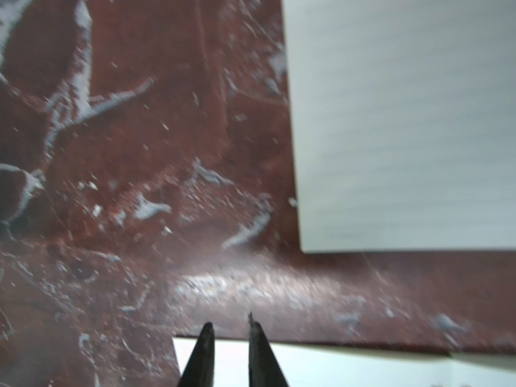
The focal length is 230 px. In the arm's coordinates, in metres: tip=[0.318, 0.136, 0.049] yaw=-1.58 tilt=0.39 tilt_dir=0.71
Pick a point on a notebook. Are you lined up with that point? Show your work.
Notebook: at (426, 86)
Going straight down, the gripper lands at: (249, 286)
Gap right in the image ≈ 0.070 m
Gap up in the image ≈ 0.093 m
Image right, in the arm's axes = (cos(yaw), sin(yaw)) = (cos(-1.58), sin(-1.58)) = (-0.009, -1.000)
Image up, in the arm's axes = (-sin(yaw), cos(yaw)) = (1.000, -0.009)
Move = gap right · image right + gap up · image up = 0.070 · (-0.009, -1.000) + 0.093 · (1.000, -0.009) = (0.092, -0.071) m
Target = tip + move = (0.318, 0.136) + (0.092, -0.071) = (0.410, 0.065) m
Distance to move = √(0.092² + (-0.071)²) = 0.116 m
Lined up (within 0.02 m)? 0.116 ≥ 0.02, so no
